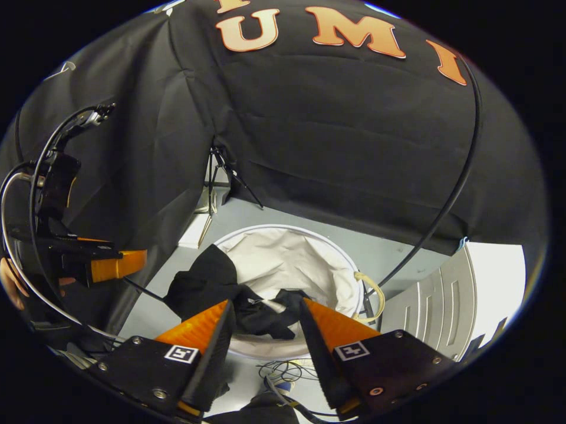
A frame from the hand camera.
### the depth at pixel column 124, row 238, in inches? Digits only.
29.0

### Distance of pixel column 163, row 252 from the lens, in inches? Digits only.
37.1

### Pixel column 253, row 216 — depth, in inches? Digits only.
40.8

